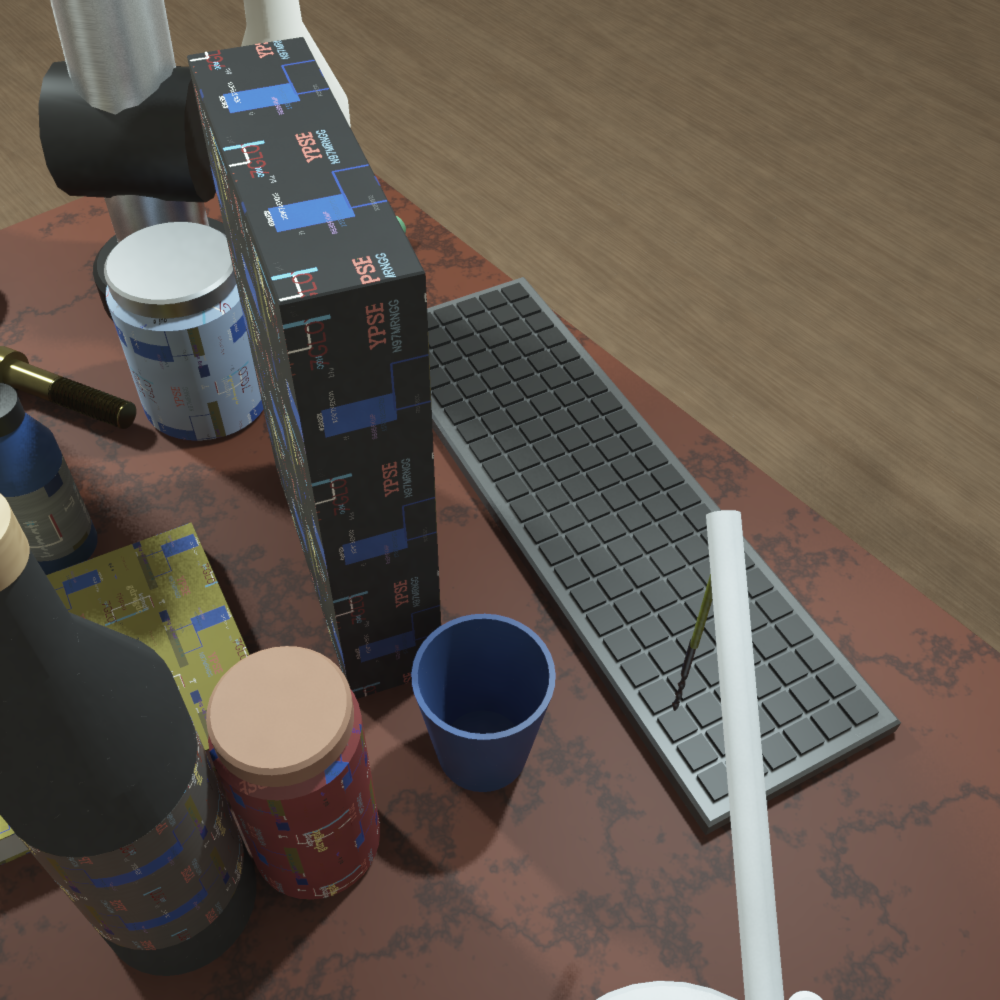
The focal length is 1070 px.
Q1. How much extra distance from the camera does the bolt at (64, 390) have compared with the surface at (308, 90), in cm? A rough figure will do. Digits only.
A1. 25

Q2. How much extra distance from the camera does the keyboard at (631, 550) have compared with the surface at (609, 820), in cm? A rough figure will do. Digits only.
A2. 9

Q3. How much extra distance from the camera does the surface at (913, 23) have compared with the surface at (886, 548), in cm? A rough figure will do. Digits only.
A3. 107

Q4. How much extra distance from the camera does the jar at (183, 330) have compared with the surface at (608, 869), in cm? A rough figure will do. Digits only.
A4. 10

